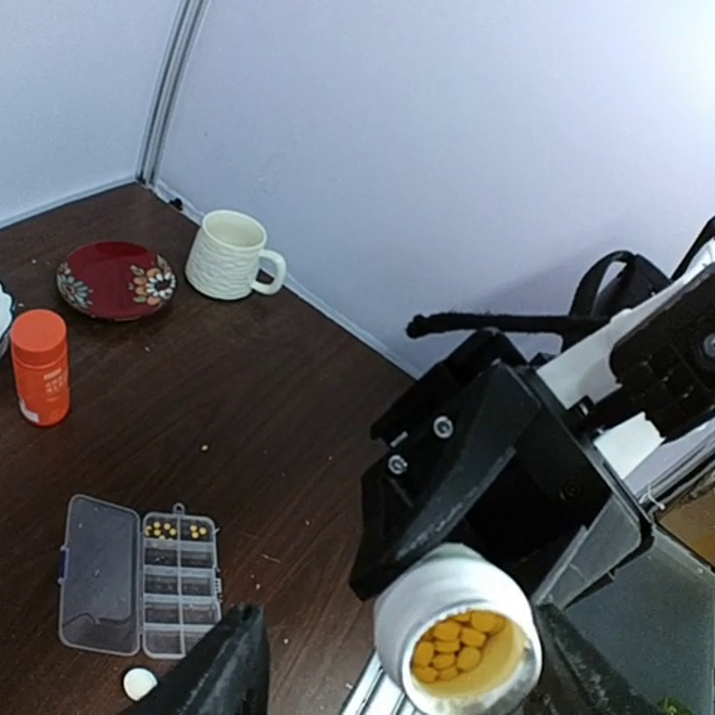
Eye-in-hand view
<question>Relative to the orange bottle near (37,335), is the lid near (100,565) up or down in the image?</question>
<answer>Down</answer>
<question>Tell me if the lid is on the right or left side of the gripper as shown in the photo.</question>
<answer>Left</answer>
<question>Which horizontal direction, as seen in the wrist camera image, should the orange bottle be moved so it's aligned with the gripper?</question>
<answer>Right</answer>
